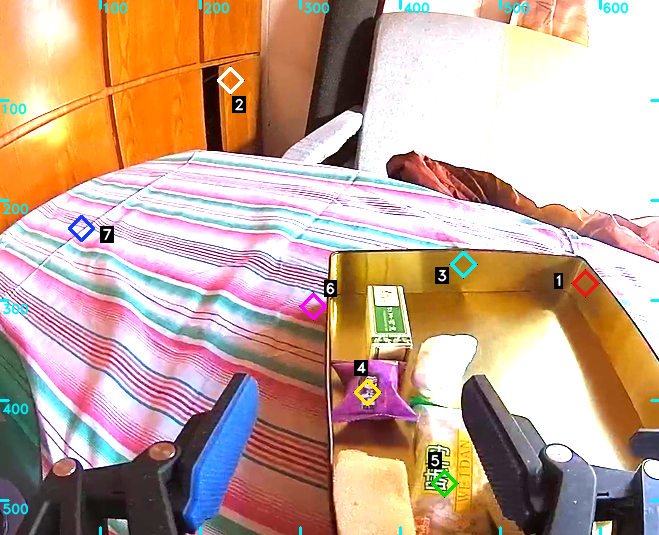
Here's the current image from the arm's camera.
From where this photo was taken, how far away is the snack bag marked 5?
17.6 cm
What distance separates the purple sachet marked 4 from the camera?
22.7 cm
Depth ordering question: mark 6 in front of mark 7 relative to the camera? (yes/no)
yes
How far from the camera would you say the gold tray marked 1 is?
31.6 cm
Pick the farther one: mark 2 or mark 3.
mark 2
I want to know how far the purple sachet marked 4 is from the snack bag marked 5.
7.9 cm
